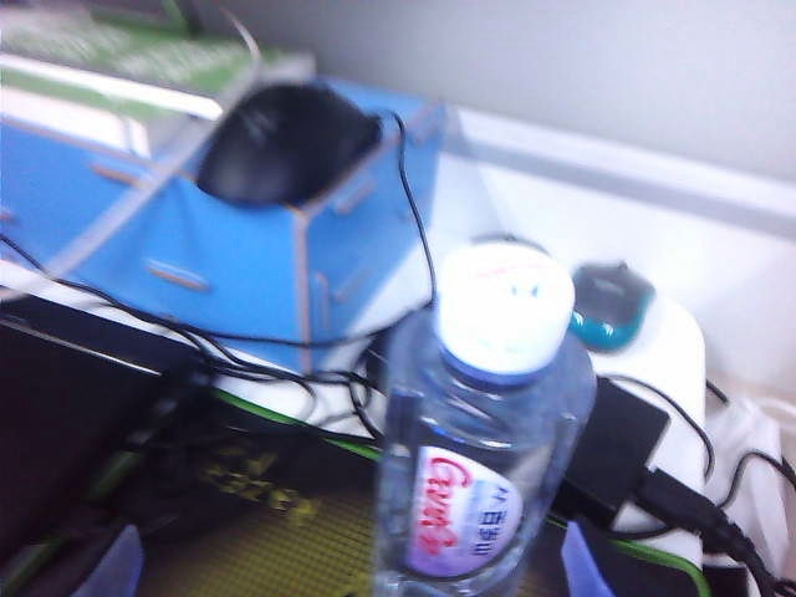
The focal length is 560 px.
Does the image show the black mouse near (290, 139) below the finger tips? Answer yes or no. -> No.
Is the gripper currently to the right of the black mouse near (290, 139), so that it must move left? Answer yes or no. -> Yes.
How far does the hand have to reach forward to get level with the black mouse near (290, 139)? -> Approximately 0.229 metres.
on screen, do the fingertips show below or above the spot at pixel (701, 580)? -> Above.
